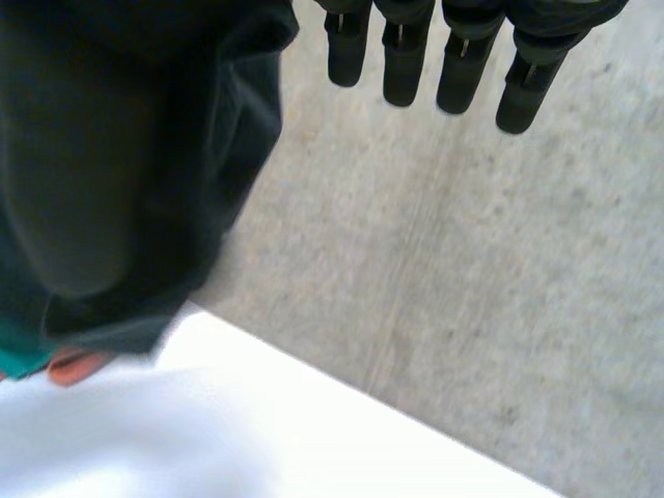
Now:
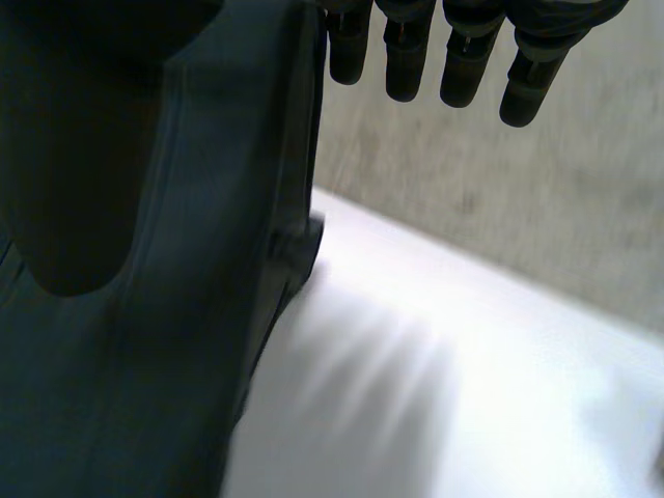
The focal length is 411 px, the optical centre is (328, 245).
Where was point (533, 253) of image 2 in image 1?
[584, 474]
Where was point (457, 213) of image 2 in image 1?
[496, 423]
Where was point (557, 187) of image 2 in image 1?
[597, 405]
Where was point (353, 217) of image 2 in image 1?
[391, 426]
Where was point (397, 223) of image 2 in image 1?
[436, 430]
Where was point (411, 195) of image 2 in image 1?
[447, 402]
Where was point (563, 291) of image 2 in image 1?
out of view
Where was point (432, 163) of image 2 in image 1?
[466, 371]
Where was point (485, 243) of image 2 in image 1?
[529, 458]
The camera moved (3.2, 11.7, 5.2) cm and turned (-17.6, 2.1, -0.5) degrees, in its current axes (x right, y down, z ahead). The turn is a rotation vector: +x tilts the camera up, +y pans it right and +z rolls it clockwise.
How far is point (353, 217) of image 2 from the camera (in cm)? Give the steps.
In image 1: (391, 426)
Lens distortion: small
Corrected for the turn = (391, 426) rotated by (17.6, -2.1, 0.5) degrees = (370, 289)
Parallax in y = 289 - 217 = 72 px
Pixels from centre = 289 - 245 = 44 px
Depth = (focal length × move down - pixels from centre × move ahead) / parallax = (411 × 11.7 - 44 × 5.2) / 72 = (4808.7 - 228.8) / 72 = 4579.9 / 72 = 63.6 cm
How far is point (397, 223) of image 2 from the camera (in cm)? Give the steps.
In image 1: (436, 430)
Lens distortion: small
Corrected for the turn = (436, 430) rotated by (17.6, -2.1, 0.5) degrees = (411, 293)
Parallax in y = 293 - 223 = 70 px
Pixels from centre = 293 - 245 = 48 px
Depth = (focal length × move down - pixels from centre × move ahead) / parallax = (411 × 11.7 - 48 × 5.2) / 70 = (4808.7 - 249.6) / 70 = 4559.1 / 70 = 65.1 cm
